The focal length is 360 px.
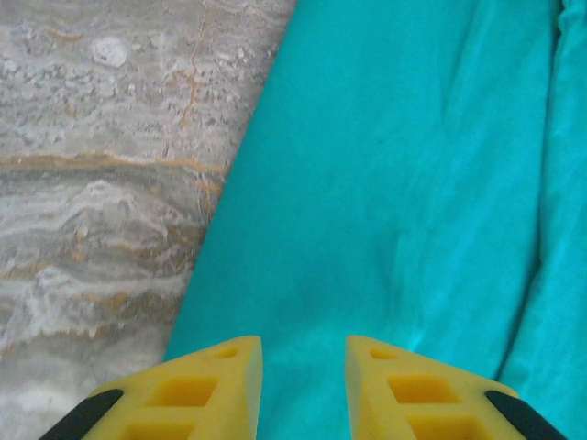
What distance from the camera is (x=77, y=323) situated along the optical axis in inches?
4.56

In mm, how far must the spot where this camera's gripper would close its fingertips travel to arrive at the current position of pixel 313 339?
42

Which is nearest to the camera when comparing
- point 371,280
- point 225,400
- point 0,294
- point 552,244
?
point 225,400

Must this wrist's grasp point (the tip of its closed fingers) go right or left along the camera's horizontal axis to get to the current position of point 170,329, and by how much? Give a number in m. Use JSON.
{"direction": "left", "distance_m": 0.046}

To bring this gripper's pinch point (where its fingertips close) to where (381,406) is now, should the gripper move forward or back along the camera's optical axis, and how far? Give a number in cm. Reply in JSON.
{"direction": "back", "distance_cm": 3.4}

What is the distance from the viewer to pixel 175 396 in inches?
2.83

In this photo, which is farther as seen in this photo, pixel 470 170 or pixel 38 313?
pixel 470 170

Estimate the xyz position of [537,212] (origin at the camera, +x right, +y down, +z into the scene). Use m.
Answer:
(0.116, -0.004, 0.173)

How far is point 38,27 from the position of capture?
0.375ft

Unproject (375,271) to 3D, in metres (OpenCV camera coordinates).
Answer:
(0.031, 0.020, 0.143)

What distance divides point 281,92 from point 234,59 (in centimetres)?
2.2

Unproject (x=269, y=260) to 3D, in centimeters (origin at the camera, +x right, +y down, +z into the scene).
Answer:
(-1.0, 1.4, 12.9)

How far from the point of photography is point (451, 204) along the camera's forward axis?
15.5cm

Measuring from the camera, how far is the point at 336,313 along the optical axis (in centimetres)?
13.7

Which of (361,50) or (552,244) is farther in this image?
(552,244)

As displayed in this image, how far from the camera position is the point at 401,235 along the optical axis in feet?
0.481

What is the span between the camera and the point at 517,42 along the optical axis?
6.65 inches

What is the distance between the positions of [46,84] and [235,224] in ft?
0.247

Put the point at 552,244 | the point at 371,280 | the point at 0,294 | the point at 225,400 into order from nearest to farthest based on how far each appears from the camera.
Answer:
the point at 225,400 → the point at 0,294 → the point at 371,280 → the point at 552,244

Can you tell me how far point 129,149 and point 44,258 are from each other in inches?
1.73

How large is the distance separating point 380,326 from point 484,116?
4.09 inches

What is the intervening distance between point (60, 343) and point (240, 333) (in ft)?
0.189

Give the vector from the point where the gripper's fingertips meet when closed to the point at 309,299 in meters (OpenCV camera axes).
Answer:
(0.003, -0.006, 0.041)

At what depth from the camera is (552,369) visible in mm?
172

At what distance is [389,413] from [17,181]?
0.124 meters

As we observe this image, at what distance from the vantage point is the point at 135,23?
12.3cm
